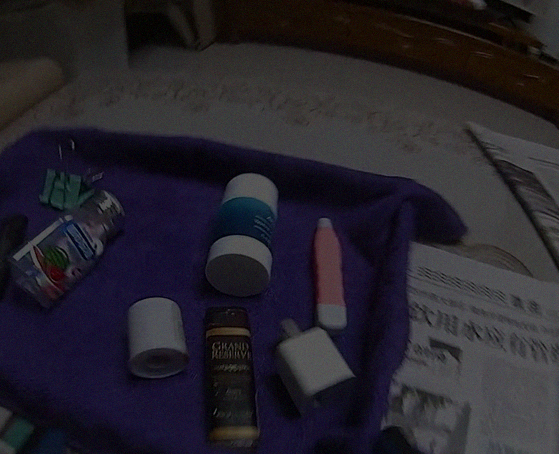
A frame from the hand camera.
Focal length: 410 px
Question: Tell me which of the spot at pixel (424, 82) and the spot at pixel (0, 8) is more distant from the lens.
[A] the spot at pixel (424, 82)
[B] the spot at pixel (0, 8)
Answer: A

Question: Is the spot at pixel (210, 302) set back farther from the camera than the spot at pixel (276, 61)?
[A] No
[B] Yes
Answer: A

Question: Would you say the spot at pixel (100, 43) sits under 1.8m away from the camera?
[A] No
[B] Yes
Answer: B

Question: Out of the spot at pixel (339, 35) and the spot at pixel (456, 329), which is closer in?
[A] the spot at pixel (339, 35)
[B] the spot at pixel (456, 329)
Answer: B

